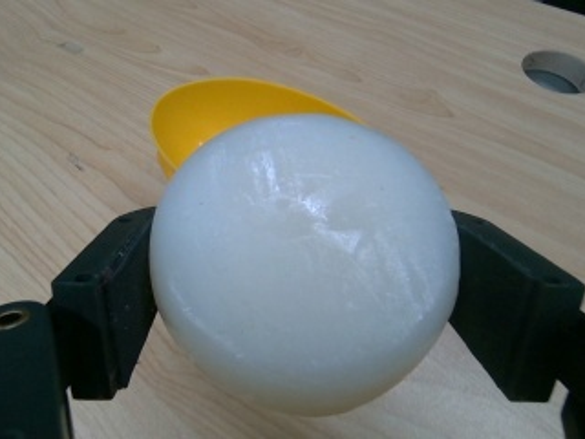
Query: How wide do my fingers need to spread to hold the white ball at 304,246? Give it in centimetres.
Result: about 6.0 cm
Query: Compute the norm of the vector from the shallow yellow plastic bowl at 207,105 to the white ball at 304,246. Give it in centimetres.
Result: about 15.5 cm
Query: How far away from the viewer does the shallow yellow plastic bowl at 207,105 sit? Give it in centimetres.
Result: about 20.9 cm
